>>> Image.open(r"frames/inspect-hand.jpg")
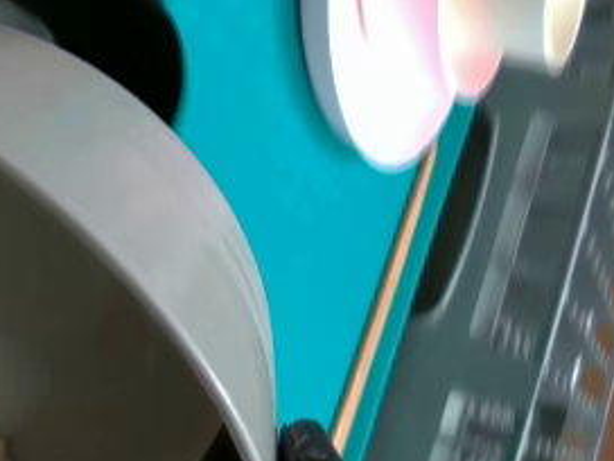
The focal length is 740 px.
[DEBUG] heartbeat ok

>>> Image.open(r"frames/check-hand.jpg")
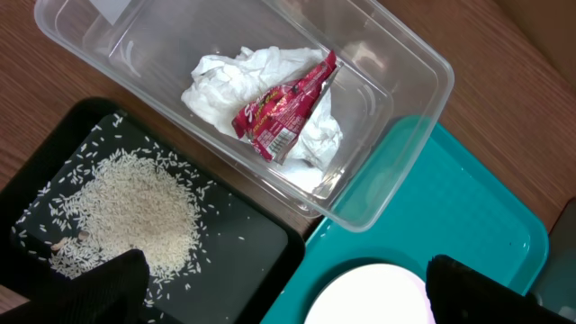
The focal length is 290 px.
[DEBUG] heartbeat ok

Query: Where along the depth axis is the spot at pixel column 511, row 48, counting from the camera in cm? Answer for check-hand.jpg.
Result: Roughly 42.1 cm.
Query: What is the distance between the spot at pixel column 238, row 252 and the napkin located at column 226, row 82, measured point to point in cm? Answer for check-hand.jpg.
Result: Close to 18.9 cm.
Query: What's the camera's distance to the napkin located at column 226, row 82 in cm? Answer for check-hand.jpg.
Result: The napkin located at column 226, row 82 sits about 29.8 cm away.
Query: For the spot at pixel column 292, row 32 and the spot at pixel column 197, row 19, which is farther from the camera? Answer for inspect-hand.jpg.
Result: The spot at pixel column 292, row 32 is the more distant one.
